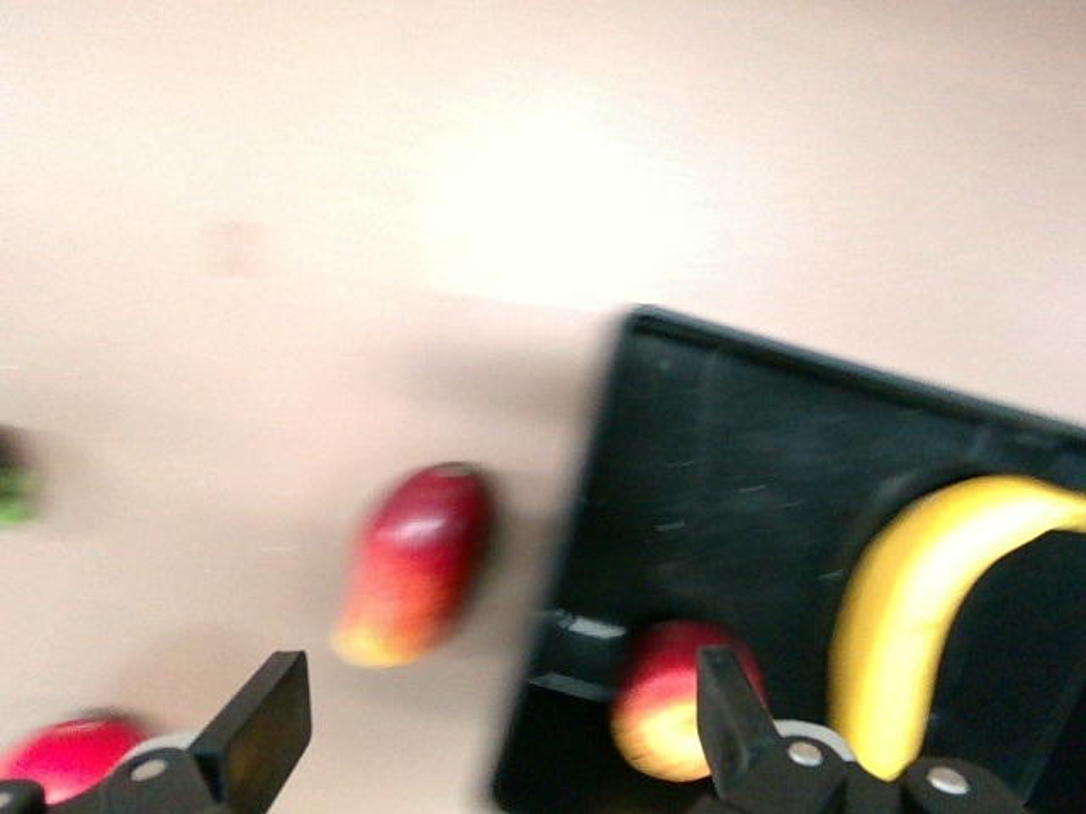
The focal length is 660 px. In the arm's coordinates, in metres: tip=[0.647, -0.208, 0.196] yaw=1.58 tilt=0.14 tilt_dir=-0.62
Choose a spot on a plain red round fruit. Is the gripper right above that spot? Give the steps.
Plain red round fruit: at (68, 755)
Spot straight below the gripper: (561, 450)
Gap right in the picture ≈ -0.286 m
Gap up in the picture ≈ -0.170 m
Picture right, in the arm's axes = (cos(yaw), sin(yaw)) = (cos(1.58), sin(1.58)) = (-0.009, 1.000)
Picture up, in the arm's axes = (-sin(yaw), cos(yaw)) = (-1.000, -0.009)
Move = gap right × picture right + gap up × picture up = -0.286 × (-0.009, 1.000) + (-0.170) × (-1.000, -0.009) = (0.173, -0.284) m
Goal = tip + move = (0.647, -0.208) + (0.173, -0.284) = (0.820, -0.492) m
Distance to move = √(0.173² + (-0.284)²) = 0.333 m
Lined up (within 0.02 m)? 0.333 ≥ 0.02, so no
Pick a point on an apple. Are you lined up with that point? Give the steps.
Apple: at (674, 697)
Spot straight below the gripper: (561, 450)
Gap right in the picture ≈ 0.058 m
Gap up in the picture ≈ -0.110 m
Picture right, in the arm's axes = (cos(yaw), sin(yaw)) = (cos(1.58), sin(1.58)) = (-0.009, 1.000)
Picture up, in the arm's axes = (-sin(yaw), cos(yaw)) = (-1.000, -0.009)
Move = gap right × picture right + gap up × picture up = 0.058 × (-0.009, 1.000) + (-0.110) × (-1.000, -0.009) = (0.109, 0.059) m
Goal = tip + move = (0.647, -0.208) + (0.109, 0.059) = (0.756, -0.149) m
Distance to move = √(0.109² + 0.059²) = 0.124 m
Lined up (within 0.02 m)? 0.124 ≥ 0.02, so no
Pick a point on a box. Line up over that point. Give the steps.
Box: at (728, 458)
Spot straight below the gripper: (561, 450)
Gap right in the picture ≈ 0.091 m
Gap up in the picture ≈ -0.005 m
Picture right, in the arm's axes = (cos(yaw), sin(yaw)) = (cos(1.58), sin(1.58)) = (-0.009, 1.000)
Picture up, in the arm's axes = (-sin(yaw), cos(yaw)) = (-1.000, -0.009)
Move = gap right × picture right + gap up × picture up = 0.091 × (-0.009, 1.000) + (-0.005) × (-1.000, -0.009) = (0.004, 0.091) m
Goal = tip + move = (0.647, -0.208) + (0.004, 0.091) = (0.651, -0.117) m
Distance to move = √(0.004² + 0.091²) = 0.091 m
Lined up to begin with (within 0.02 m)? 0.091 ≥ 0.02, so no
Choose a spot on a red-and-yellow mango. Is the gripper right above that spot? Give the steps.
Red-and-yellow mango: at (418, 562)
Spot straight below the gripper: (561, 450)
Gap right in the picture ≈ -0.067 m
Gap up in the picture ≈ -0.042 m
Picture right, in the arm's axes = (cos(yaw), sin(yaw)) = (cos(1.58), sin(1.58)) = (-0.009, 1.000)
Picture up, in the arm's axes = (-sin(yaw), cos(yaw)) = (-1.000, -0.009)
Move = gap right × picture right + gap up × picture up = -0.067 × (-0.009, 1.000) + (-0.042) × (-1.000, -0.009) = (0.043, -0.067) m
Goal = tip + move = (0.647, -0.208) + (0.043, -0.067) = (0.690, -0.275) m
Distance to move = √(0.043² + (-0.067)²) = 0.080 m
Lined up (within 0.02 m)? 0.080 ≥ 0.02, so no
